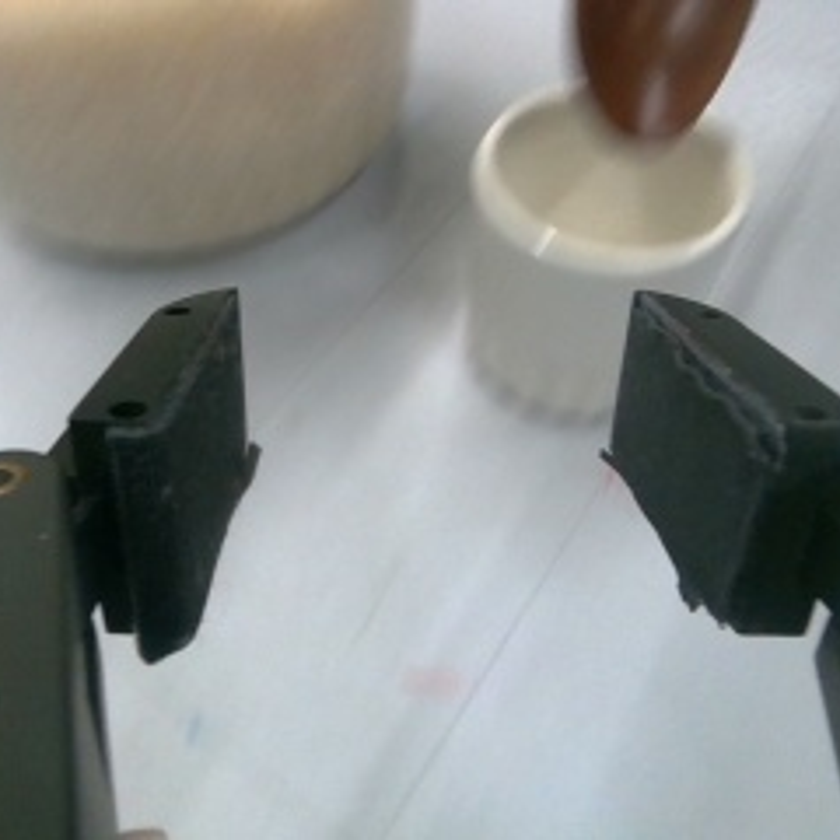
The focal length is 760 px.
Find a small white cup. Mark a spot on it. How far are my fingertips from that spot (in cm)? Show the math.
Where the fingertips would meet: at (415, 387), depth ≈ 10.8 cm
Small white cup: at (607, 194), depth ≈ 21.3 cm
Forward = object depth − fingertip depth = 21.3 − 10.8 = 10.5 cm
Right of the fingertips ≈ 5.8 cm
Down from the fingertips ≈ -5.9 cm
Straight-line distance = √(forward² + right² + down²) = √(10.5² + 5.8² + (-5.9)²) = 13.4 cm
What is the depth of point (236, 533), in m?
0.209
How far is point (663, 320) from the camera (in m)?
0.105
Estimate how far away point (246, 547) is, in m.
0.207
